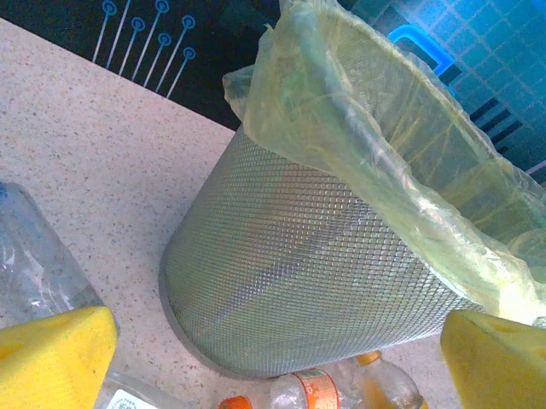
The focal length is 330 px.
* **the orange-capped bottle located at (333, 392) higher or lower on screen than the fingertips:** lower
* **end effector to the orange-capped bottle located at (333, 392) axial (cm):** 13.8
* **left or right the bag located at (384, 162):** right
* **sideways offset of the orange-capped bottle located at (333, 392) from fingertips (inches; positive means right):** +2.2
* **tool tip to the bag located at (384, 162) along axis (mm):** 66
